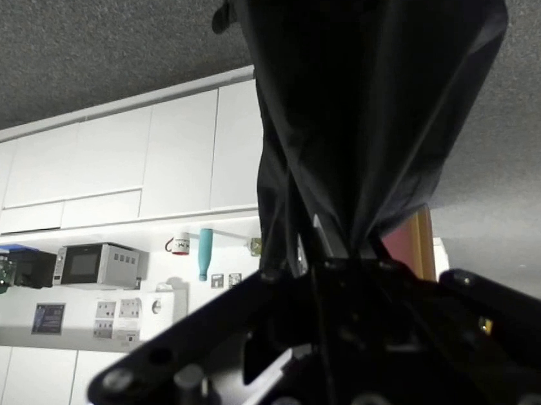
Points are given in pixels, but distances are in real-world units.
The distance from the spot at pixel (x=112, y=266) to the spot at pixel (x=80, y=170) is 0.6m.
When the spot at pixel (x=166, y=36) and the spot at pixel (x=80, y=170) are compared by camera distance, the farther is the spot at pixel (x=80, y=170).
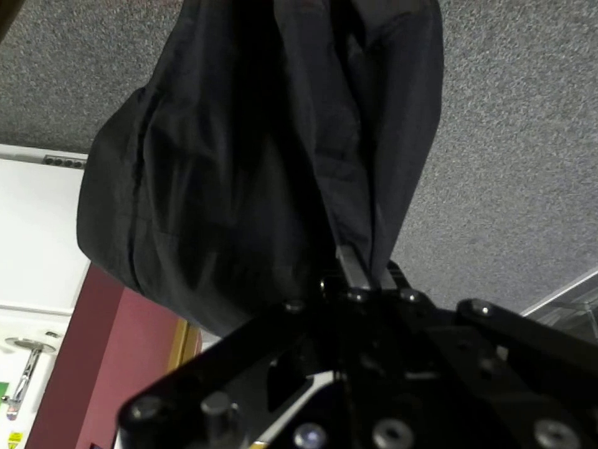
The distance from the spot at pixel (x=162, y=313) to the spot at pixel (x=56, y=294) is 0.9m.
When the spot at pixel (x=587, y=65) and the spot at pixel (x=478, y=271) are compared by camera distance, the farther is the spot at pixel (x=478, y=271).
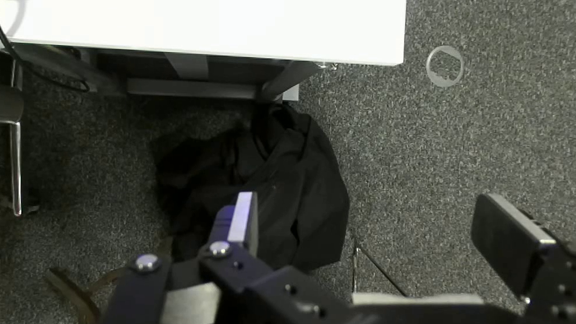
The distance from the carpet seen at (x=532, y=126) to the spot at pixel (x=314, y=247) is 0.9m.
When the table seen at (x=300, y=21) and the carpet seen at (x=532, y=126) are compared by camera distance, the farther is the carpet.
